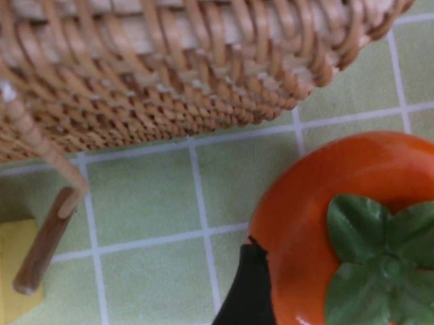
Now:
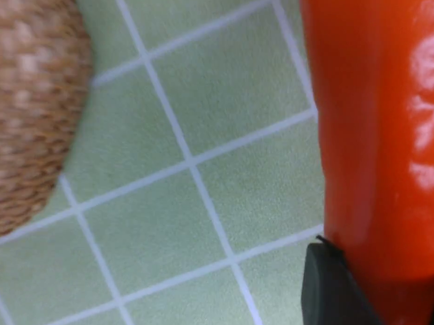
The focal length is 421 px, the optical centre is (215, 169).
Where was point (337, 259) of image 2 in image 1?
on the gripper
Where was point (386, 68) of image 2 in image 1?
out of view
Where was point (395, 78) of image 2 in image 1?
out of view
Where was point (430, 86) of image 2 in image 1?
out of view
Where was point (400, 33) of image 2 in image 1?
out of view
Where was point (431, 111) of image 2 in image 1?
out of view
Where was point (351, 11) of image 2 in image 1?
out of view
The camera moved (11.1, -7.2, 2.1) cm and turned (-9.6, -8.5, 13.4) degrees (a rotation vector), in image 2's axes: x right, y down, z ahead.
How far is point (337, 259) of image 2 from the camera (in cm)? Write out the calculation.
In image 1: it moves with the camera, so can't triangulate
Estimated depth: about 10.0 cm
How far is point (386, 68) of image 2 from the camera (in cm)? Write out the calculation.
In image 1: out of view, so can't triangulate
Estimated depth: about 6.9 cm
